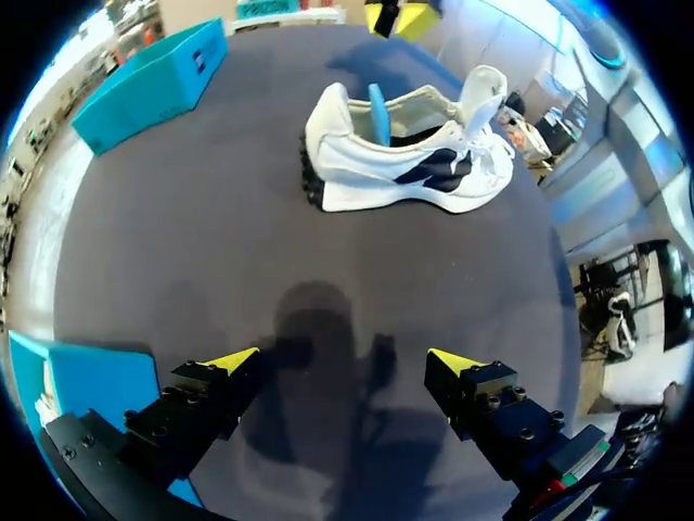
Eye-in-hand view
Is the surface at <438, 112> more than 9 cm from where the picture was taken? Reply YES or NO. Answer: YES.
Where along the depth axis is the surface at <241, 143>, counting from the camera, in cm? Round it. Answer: 26 cm.
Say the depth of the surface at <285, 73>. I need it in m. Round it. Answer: 0.33 m.
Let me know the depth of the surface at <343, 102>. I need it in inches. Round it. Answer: 5 in.
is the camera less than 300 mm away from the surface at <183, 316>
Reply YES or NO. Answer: YES.
